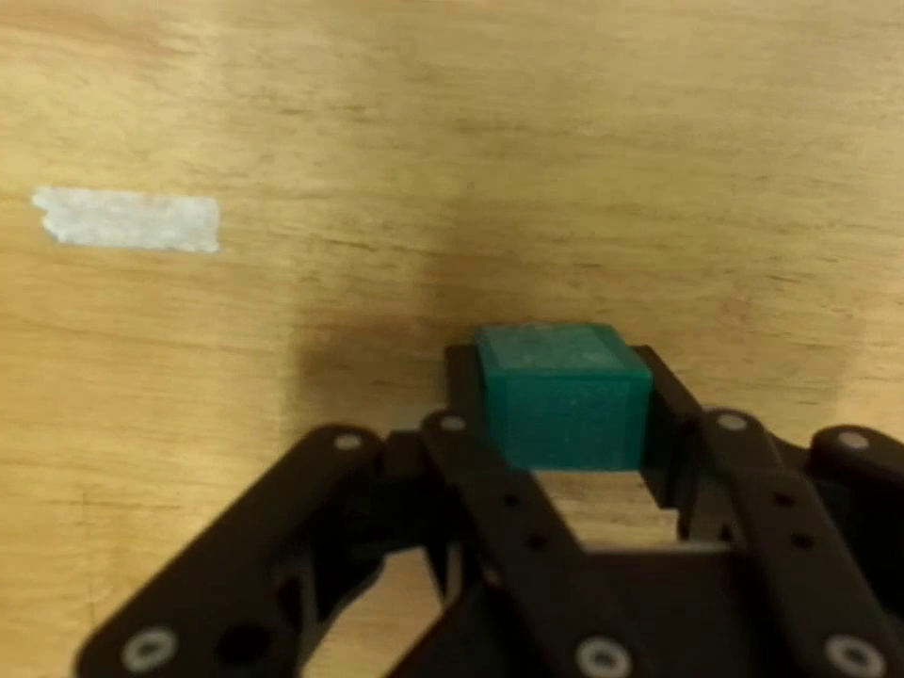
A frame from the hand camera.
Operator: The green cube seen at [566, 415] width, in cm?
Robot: 3.5cm
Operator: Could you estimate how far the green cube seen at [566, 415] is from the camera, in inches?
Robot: 5.6in
